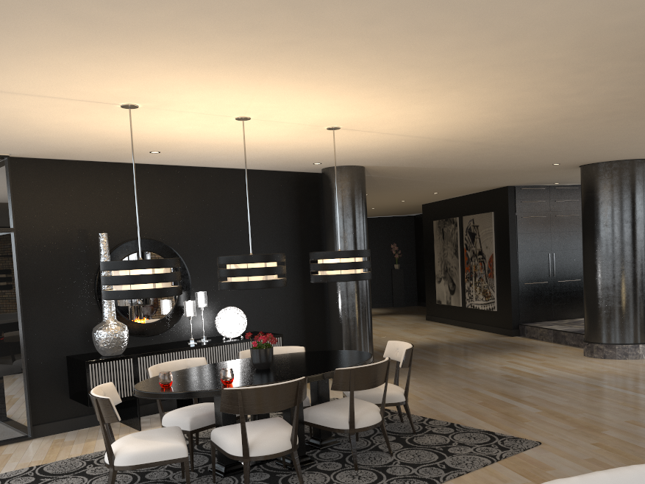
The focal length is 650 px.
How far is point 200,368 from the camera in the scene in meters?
5.28

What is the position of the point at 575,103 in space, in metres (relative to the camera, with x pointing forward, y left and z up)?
(5.17, -1.99, 1.08)

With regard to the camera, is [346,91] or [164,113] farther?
[164,113]

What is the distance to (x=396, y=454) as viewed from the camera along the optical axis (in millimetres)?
5070

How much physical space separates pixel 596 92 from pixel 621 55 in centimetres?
94

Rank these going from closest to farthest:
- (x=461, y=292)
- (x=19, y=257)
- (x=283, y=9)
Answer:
(x=283, y=9) → (x=19, y=257) → (x=461, y=292)

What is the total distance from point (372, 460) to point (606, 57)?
10.7ft

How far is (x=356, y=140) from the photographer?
250 inches

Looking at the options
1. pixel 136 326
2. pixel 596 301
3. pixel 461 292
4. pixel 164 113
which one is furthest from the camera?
pixel 461 292

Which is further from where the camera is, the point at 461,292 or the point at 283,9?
the point at 461,292

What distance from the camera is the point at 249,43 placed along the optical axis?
343 centimetres

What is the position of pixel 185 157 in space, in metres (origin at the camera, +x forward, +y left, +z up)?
(6.89, 1.42, 0.87)

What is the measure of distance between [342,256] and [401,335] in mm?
7560

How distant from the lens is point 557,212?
1198 cm

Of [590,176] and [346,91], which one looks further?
[590,176]

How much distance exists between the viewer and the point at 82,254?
6.72 meters

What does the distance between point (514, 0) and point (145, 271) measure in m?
2.80

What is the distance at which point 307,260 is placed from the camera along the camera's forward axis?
8.46 m

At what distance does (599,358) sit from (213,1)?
7956 mm

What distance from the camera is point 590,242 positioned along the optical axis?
29.8 feet

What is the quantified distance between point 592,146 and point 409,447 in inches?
168

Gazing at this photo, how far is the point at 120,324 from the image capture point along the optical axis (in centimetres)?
642

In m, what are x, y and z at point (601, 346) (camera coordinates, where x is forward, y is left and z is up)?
(8.93, -3.93, -1.47)
